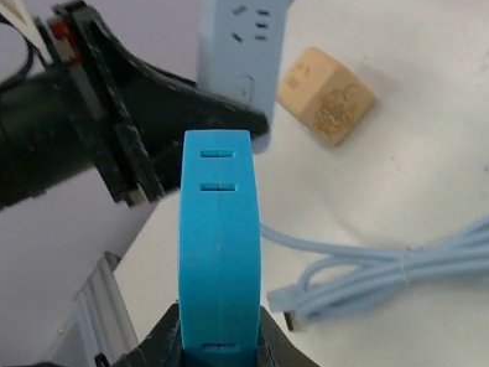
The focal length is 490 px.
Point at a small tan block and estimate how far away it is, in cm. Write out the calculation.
Pixel: (318, 89)
Opposite edges: (291, 67), (356, 123)
Apparent span = sqrt((356 - 291)^2 + (123 - 67)^2) = 86 px
Real span: about 7.5 cm
Distance from the camera = focal length * real span / apparent span = 490 * 7.5 / 86 = 42.7 cm
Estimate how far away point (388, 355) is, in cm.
33.3
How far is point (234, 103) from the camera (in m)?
0.276
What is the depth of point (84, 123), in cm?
23.3
